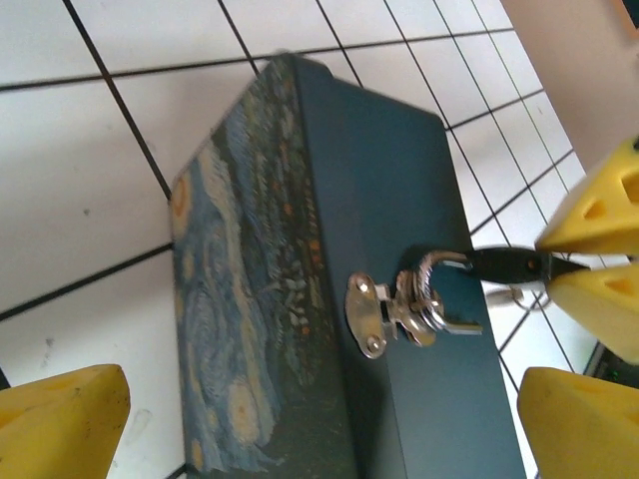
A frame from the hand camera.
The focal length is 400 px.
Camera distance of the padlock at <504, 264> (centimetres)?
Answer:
12.6 cm.
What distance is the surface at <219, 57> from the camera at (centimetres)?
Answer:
It's roughly 26.3 cm from the lens.
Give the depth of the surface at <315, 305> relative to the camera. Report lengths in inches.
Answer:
The surface at <315, 305> sits about 4.2 in away.
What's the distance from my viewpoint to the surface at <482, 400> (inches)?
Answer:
5.0 in, roughly.
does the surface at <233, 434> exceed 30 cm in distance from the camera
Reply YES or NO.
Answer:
NO.
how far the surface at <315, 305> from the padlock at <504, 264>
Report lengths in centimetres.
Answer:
~6.4 cm
